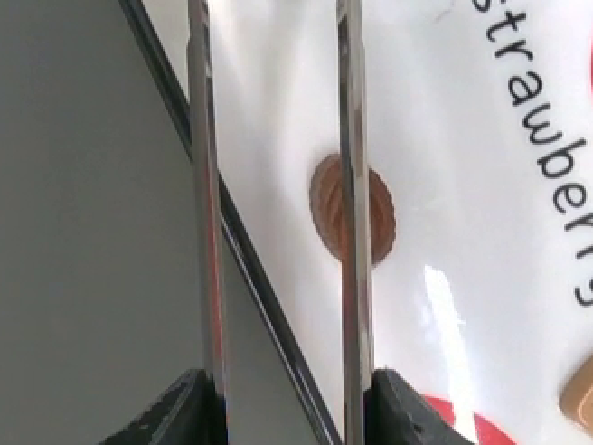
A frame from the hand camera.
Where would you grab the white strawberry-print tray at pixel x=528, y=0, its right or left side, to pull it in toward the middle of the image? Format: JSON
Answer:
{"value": "left"}
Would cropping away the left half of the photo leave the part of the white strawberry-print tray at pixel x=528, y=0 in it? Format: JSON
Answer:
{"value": "yes"}
